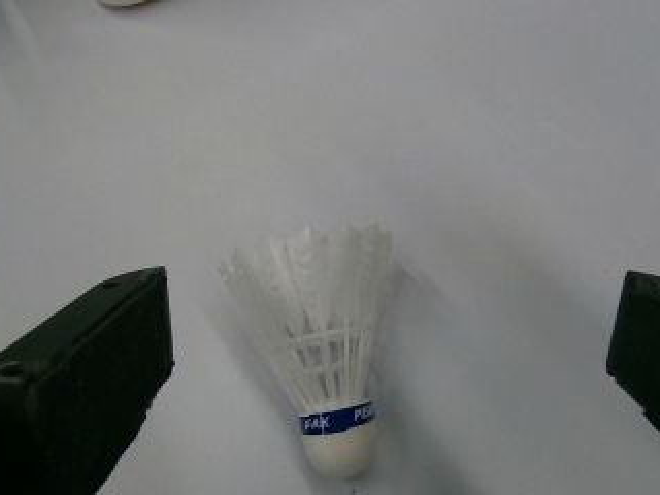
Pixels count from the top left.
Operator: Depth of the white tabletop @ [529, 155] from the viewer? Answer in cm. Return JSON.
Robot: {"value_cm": 21.3}
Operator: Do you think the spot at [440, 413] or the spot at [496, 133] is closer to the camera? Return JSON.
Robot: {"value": "spot at [440, 413]"}
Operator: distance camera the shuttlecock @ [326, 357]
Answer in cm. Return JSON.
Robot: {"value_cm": 14.4}
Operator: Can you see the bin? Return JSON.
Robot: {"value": false}
